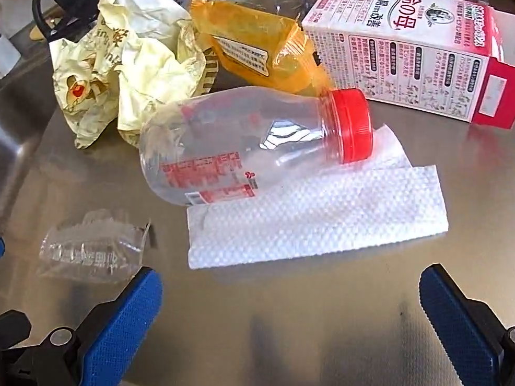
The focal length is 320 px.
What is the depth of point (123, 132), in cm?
19.3
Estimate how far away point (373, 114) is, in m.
0.20
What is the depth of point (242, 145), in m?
0.15
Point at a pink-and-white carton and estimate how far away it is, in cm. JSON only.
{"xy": [421, 51], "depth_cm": 15.2}
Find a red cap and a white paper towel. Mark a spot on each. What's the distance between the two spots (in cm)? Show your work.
Red cap: pixel (351, 107), depth ≈ 15.3 cm
White paper towel: pixel (374, 202), depth ≈ 16.4 cm
Offset in the image plane ≈ 4.9 cm
Depth offset = 16.4 − 15.3 = 1.1 cm
Straight-line distance = √(offset in the image plane² + depth offset²) = √(4.9² + 1.1²) = 5.0 cm
